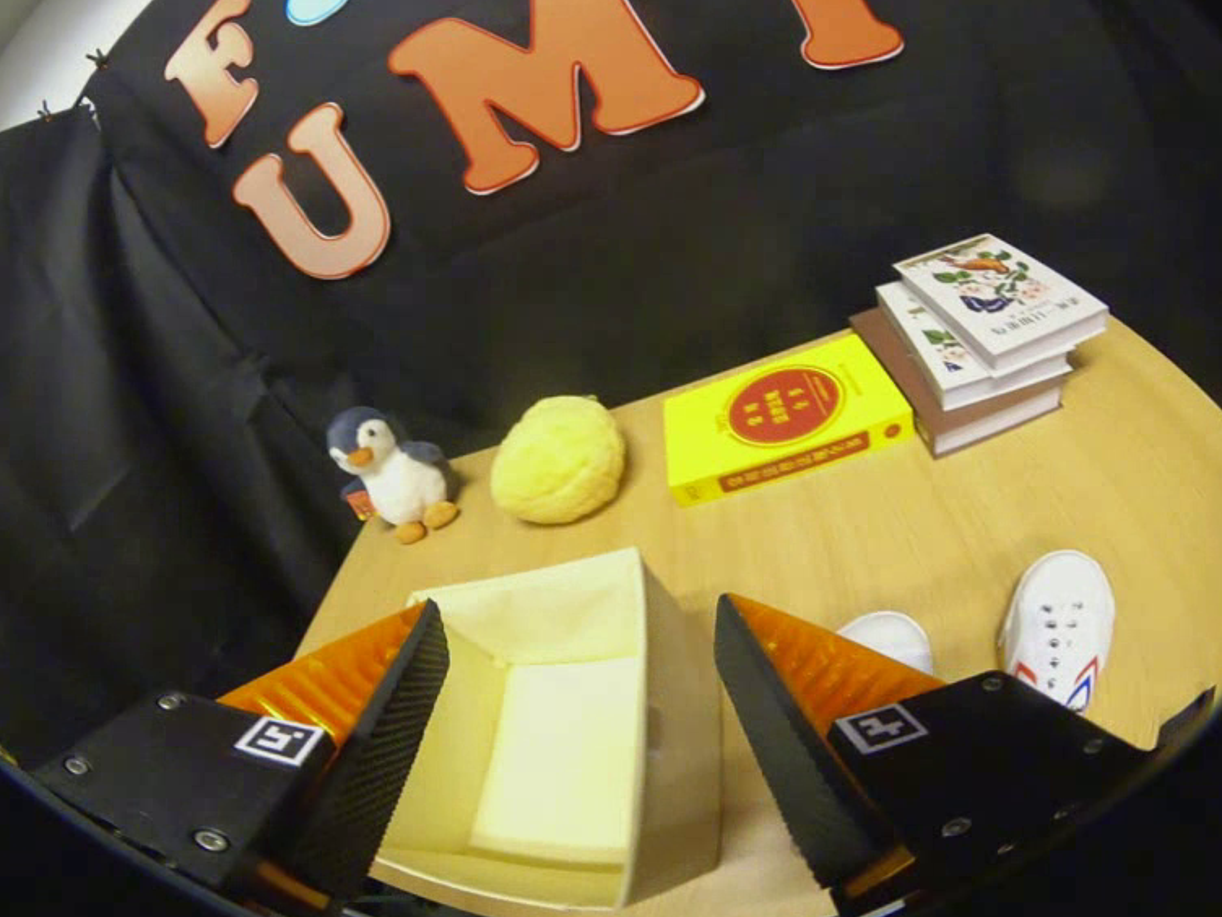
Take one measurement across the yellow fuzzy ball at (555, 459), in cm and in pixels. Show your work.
Actual size ≈ 14.3 cm
Edge pixels: (494, 459), (624, 459)
Size in the image = 624 - 494 = 130 px
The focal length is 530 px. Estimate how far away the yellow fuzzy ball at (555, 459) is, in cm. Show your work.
Depth = focal length × actual size / size in the image = 530 × 14.3 / 130 = 58.3 cm
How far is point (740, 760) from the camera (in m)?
0.263
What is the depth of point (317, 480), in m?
1.019
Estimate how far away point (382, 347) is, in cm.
92.5
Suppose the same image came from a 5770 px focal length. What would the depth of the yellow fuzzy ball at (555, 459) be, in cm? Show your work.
Depth = focal length × actual size / size in the image = 5770 × 14.3 / 130 = 634.7 cm
